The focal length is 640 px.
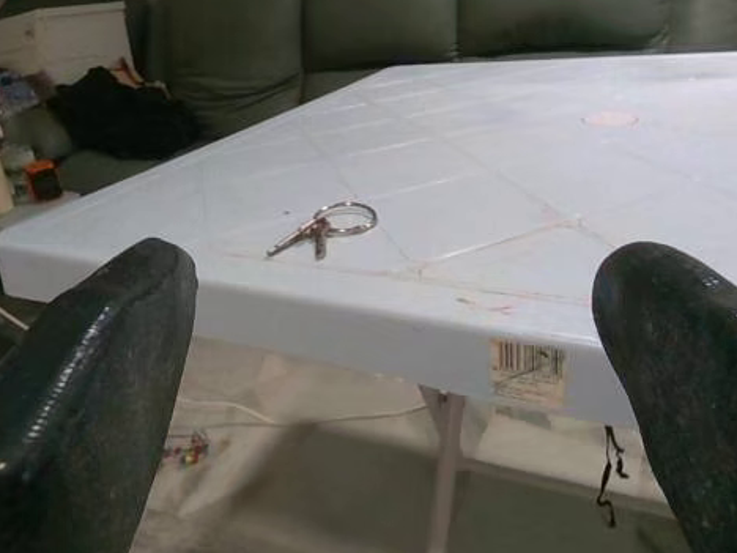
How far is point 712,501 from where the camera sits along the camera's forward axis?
2.99 inches

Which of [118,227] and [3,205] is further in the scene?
[3,205]

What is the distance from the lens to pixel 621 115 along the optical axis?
614 millimetres

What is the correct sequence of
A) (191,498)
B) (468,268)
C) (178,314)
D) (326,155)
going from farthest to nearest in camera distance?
(191,498)
(326,155)
(468,268)
(178,314)

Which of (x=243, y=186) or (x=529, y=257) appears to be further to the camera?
(x=243, y=186)

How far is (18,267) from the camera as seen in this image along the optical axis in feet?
1.454

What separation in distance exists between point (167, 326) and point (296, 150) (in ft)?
1.766

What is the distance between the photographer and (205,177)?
0.551 m

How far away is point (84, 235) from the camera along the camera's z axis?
44.3cm

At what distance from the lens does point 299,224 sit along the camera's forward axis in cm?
42.4

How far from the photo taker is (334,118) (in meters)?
0.722

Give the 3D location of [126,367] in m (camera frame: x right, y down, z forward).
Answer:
(-0.028, 0.010, 0.073)

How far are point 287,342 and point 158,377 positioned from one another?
0.259 meters

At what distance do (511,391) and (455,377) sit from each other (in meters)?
0.027

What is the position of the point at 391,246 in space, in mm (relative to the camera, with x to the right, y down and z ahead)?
(13, -19, 381)

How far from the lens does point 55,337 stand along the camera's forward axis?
0.067 meters

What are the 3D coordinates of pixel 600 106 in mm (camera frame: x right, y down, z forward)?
(238, -176, 655)

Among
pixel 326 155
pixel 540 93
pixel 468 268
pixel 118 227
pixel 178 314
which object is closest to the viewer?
pixel 178 314

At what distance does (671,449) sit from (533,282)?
0.246 meters

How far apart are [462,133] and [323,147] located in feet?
0.437

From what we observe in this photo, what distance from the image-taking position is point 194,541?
114.8 cm

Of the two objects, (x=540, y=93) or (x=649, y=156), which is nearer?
(x=649, y=156)

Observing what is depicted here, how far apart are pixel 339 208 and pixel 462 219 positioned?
3.46 inches
